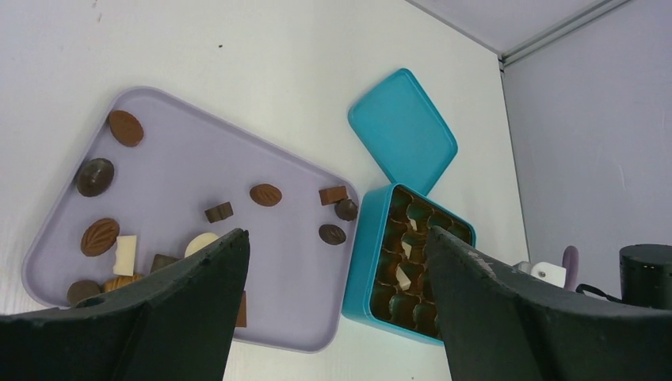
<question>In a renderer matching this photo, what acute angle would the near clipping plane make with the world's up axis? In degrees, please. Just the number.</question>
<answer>54</answer>
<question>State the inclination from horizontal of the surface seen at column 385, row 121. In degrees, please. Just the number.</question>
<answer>1</answer>
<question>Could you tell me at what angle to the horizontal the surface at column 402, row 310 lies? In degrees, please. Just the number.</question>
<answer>5</answer>
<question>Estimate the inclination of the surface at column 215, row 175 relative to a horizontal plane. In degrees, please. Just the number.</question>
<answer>0</answer>
